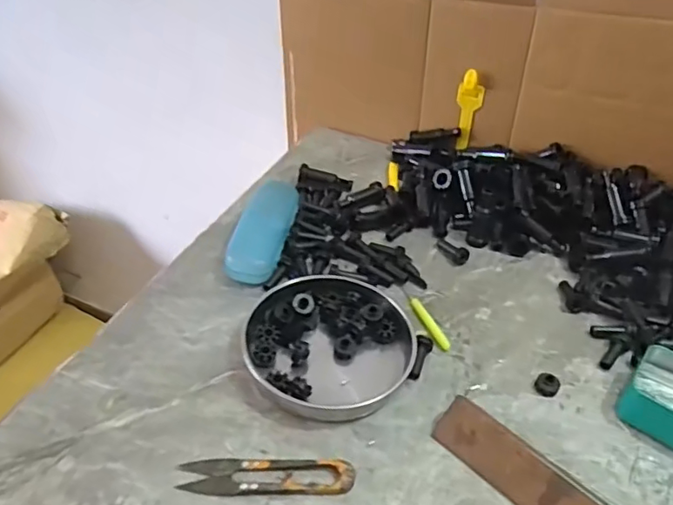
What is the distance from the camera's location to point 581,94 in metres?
0.676

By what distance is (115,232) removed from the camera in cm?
148.0

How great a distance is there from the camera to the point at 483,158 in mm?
666

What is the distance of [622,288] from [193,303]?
41.4 cm

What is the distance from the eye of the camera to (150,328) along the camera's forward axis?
486mm

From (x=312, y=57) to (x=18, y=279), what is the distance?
72.9 cm

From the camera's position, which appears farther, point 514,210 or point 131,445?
point 514,210

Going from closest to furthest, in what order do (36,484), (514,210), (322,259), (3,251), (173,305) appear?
(36,484)
(173,305)
(322,259)
(514,210)
(3,251)

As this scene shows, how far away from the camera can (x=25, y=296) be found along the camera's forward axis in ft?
3.756

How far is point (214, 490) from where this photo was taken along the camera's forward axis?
0.376m

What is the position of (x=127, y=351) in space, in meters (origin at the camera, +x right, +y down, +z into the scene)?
(-0.174, 0.082, 0.465)

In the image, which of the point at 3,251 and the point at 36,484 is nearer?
the point at 36,484

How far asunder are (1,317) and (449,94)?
947mm

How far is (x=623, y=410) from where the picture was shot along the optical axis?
17.68 inches

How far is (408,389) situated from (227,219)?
26.9 cm

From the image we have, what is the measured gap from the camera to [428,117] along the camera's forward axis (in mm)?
764

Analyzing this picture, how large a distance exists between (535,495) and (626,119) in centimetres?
48.5

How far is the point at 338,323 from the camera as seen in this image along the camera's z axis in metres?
0.483

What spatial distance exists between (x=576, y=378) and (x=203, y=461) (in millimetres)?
320

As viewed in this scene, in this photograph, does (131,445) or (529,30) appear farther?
(529,30)

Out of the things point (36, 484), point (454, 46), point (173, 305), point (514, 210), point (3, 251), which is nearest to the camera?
point (36, 484)

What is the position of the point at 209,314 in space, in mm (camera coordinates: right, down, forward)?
(-115, 56, 504)

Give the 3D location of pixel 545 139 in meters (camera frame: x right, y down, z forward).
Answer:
(0.270, -0.146, 0.719)
